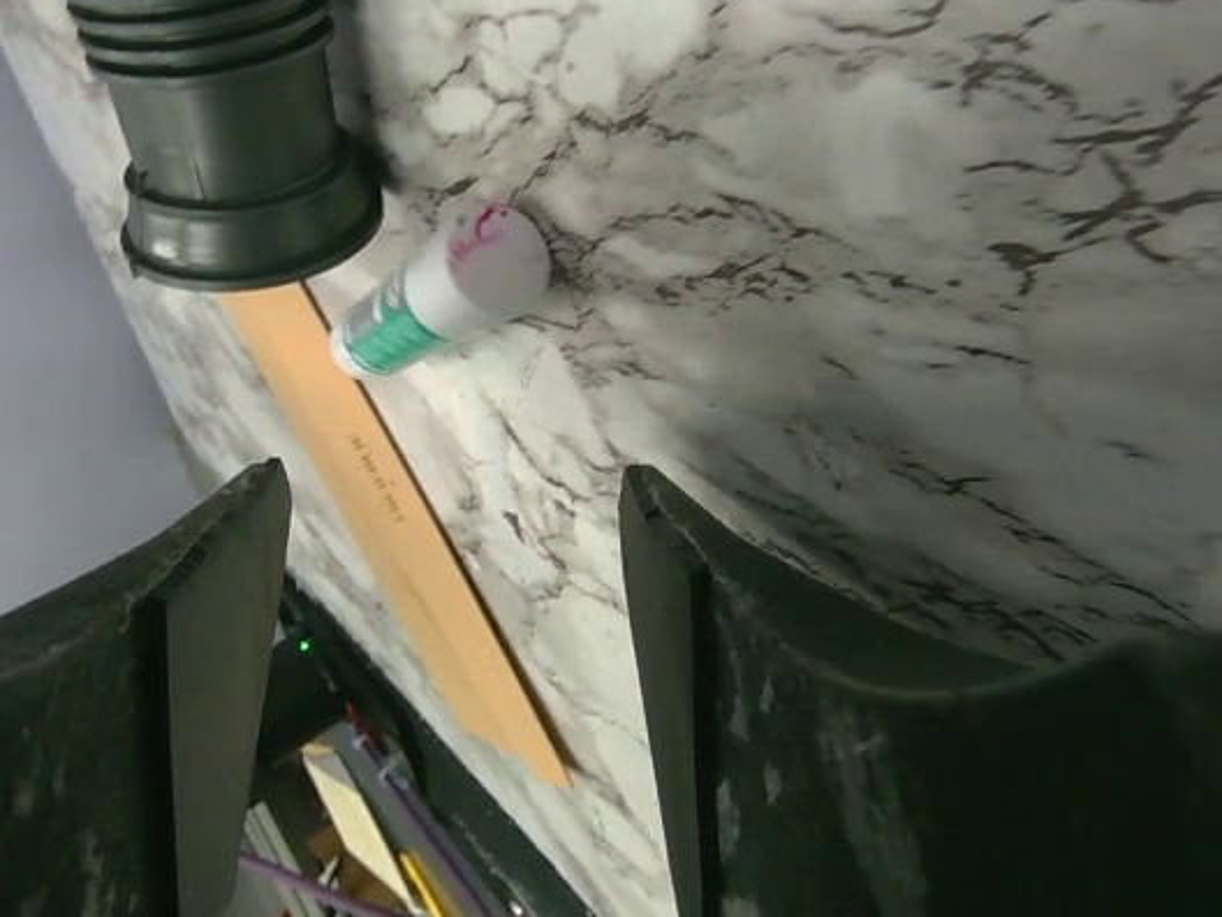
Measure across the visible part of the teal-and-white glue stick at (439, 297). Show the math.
True size: about 1.8 cm
Endpoints: (408, 262), (471, 335)
Apparent size = sqrt((471 - 408)^2 + (335 - 262)^2) = 96 px
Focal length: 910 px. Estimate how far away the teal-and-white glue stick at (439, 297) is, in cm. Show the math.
Distance from the camera = focal length * true size / apparent size = 910 * 1.8 / 96 = 17.1 cm
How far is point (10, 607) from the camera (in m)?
0.743
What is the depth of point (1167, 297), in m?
0.079
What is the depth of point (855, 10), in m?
0.091
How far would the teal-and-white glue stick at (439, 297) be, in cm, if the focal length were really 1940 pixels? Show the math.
Distance from the camera = focal length * true size / apparent size = 1940 * 1.8 / 96 = 36.4 cm
